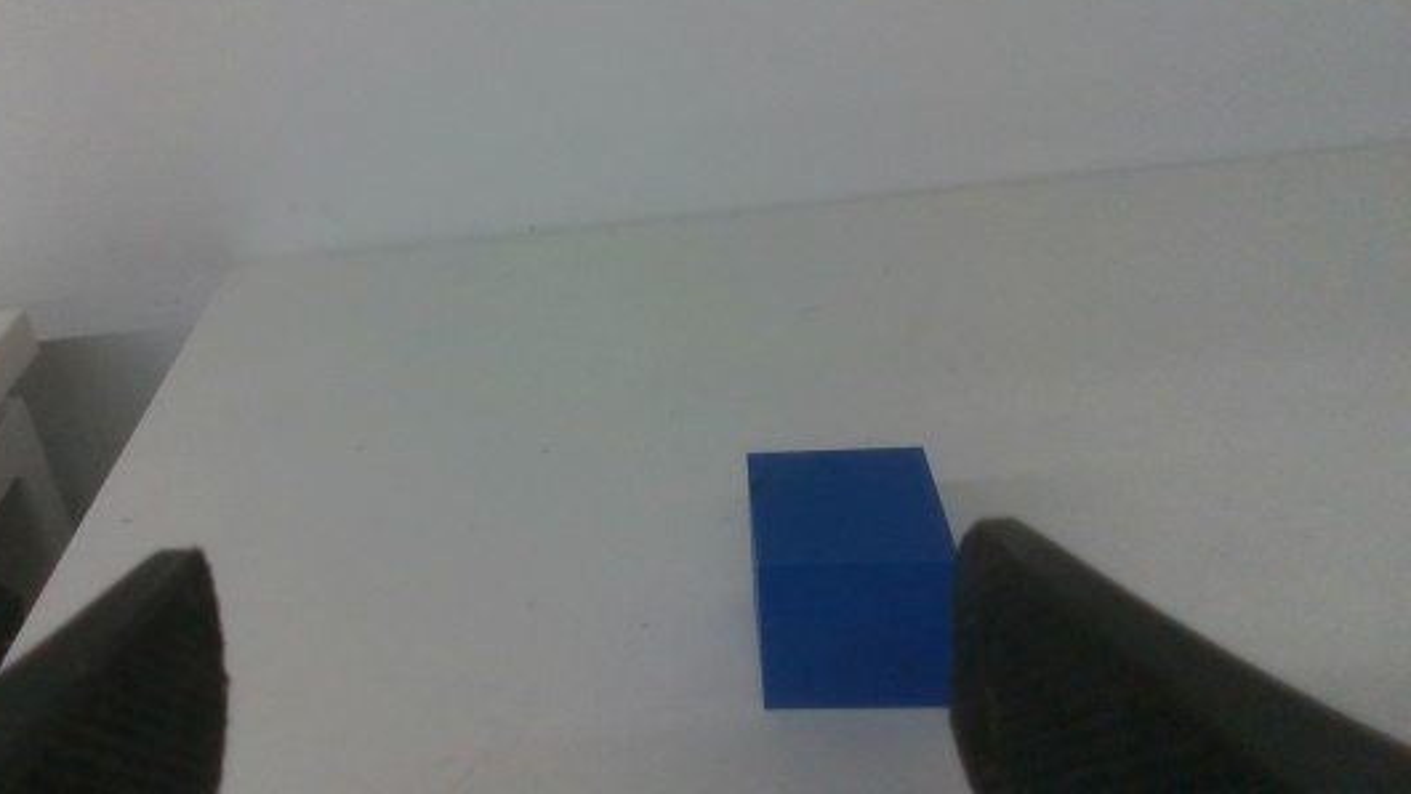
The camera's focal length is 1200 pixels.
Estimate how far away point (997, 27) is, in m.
0.598
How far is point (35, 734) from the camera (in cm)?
8.2
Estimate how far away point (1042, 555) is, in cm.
10.6
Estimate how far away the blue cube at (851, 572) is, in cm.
32.3
